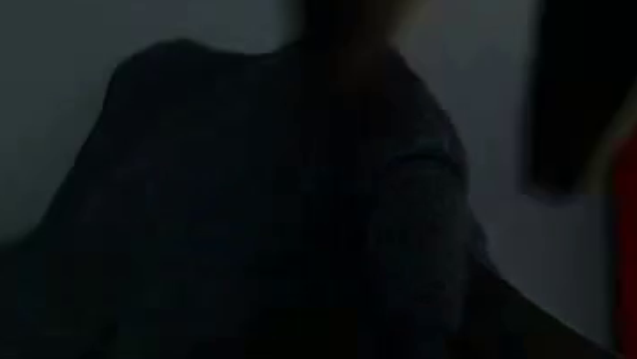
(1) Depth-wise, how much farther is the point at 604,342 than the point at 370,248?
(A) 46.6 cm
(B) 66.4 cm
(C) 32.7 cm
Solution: C
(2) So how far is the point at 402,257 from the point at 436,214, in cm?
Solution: 1.0 cm
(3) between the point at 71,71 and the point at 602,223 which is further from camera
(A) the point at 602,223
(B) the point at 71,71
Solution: A
